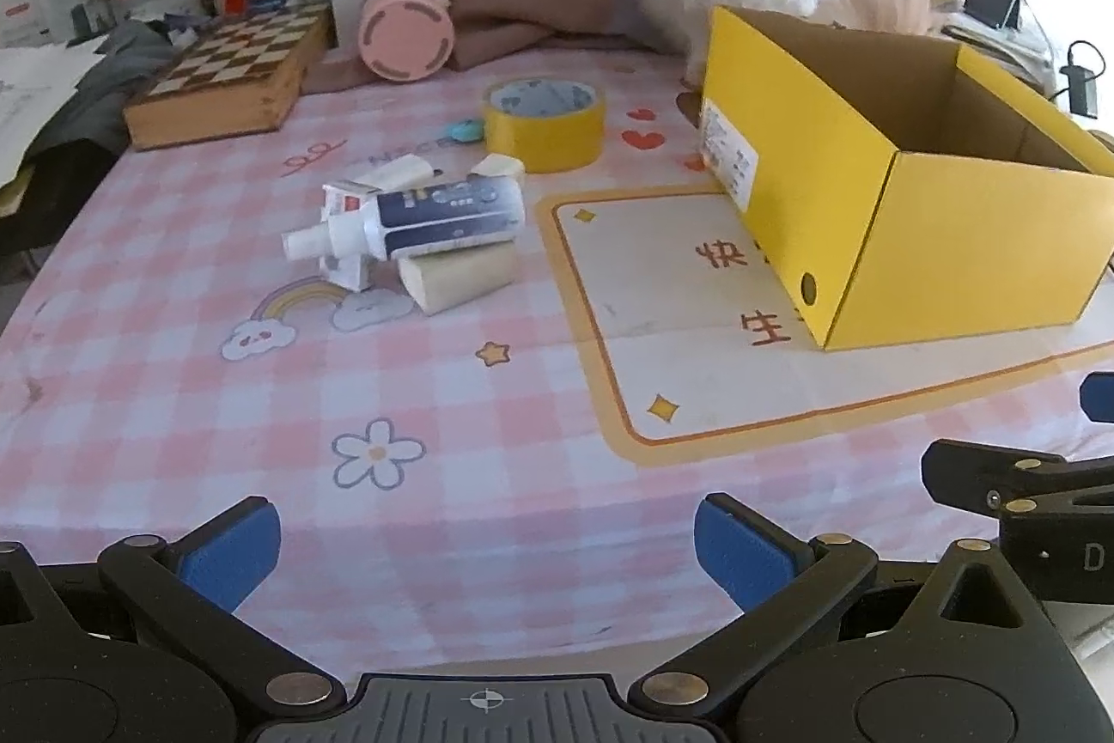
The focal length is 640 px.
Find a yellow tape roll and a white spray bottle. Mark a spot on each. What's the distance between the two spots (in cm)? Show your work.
Yellow tape roll: at (544, 122), depth ≈ 40.5 cm
White spray bottle: at (414, 222), depth ≈ 29.9 cm
Offset in the image plane ≈ 11.4 cm
Depth offset = 40.5 − 29.9 = 10.6 cm
Distance = √(offset in the image plane² + depth offset²) = √(11.4² + 10.6²) = 15.6 cm
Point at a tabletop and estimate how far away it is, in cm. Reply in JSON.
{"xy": [400, 406], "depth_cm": 28.7}
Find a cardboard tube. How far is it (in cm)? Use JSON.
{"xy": [459, 276], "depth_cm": 32.2}
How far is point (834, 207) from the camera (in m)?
0.27
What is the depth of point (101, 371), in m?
0.31
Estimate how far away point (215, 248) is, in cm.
38.4
